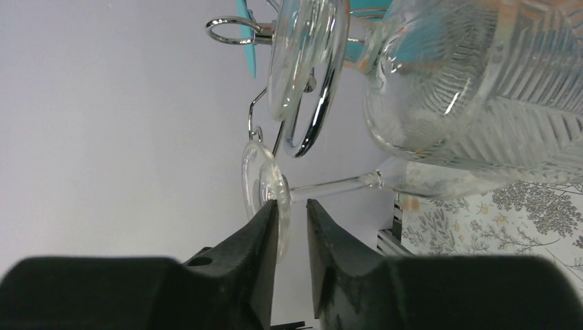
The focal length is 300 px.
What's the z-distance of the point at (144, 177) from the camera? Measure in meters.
0.634
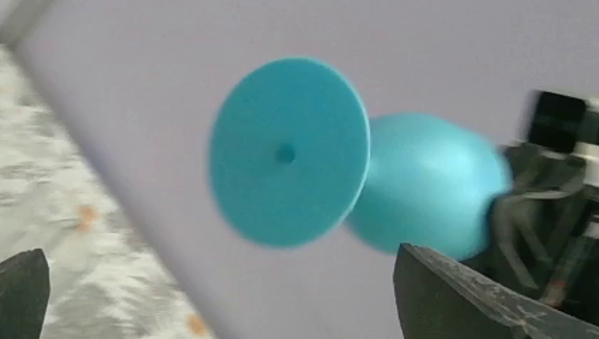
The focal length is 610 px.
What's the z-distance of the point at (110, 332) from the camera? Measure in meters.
0.775
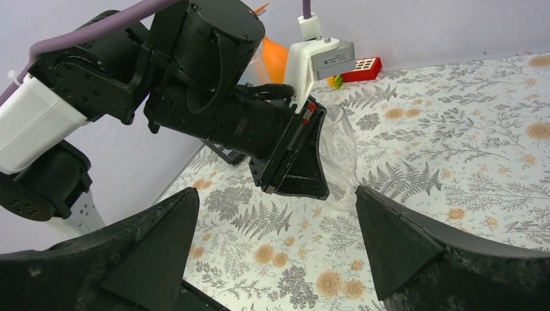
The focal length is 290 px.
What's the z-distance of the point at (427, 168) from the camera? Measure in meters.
0.517
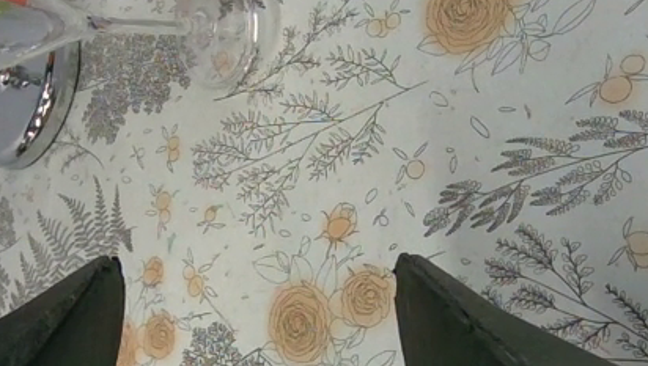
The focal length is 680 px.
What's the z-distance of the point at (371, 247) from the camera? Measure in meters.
0.326
